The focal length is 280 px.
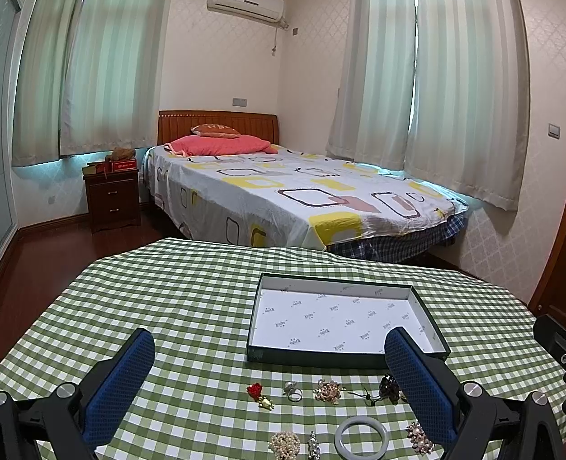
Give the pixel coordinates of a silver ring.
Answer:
(293, 391)

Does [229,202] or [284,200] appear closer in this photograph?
[284,200]

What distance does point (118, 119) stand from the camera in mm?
1996

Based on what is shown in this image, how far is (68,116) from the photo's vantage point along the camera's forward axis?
5.374ft

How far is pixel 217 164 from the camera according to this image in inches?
65.75

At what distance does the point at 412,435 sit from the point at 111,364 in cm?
36.5

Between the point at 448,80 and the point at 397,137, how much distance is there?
2.053 ft

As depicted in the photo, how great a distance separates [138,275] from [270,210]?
0.484 m

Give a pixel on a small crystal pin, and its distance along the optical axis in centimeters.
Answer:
(312,448), 24.9 centimeters

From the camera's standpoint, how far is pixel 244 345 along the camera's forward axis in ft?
1.352

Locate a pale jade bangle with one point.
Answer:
[361,439]

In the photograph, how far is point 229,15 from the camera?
2312 millimetres

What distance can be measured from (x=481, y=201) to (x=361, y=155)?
1.034 metres

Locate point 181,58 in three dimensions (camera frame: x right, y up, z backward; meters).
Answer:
(-0.959, 1.707, -2.227)

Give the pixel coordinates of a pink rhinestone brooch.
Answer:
(420, 436)

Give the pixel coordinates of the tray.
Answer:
(345, 321)

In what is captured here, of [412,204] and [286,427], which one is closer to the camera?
[286,427]

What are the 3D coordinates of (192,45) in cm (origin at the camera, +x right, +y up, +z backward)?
(-86.3, 186.0, -224.0)

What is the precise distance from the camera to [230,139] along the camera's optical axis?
234.0cm

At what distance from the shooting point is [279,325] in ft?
1.519

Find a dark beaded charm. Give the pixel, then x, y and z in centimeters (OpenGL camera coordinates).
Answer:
(389, 386), at (15.5, -21.9, -33.1)

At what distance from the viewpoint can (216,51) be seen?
241.9cm

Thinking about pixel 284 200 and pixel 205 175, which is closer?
pixel 284 200
